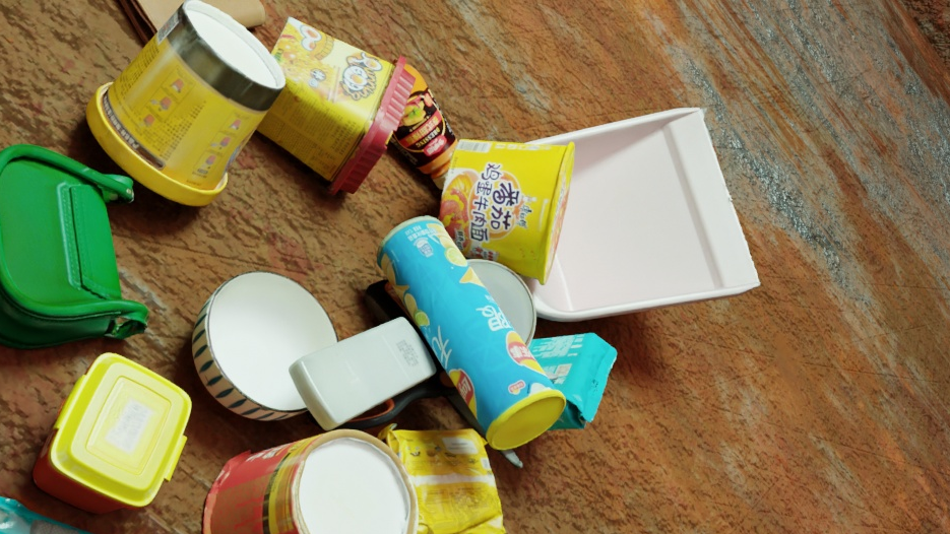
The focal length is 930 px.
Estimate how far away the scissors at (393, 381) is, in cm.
81.5
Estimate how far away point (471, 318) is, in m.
0.756
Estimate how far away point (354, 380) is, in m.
0.728
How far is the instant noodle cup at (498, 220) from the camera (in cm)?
89.9
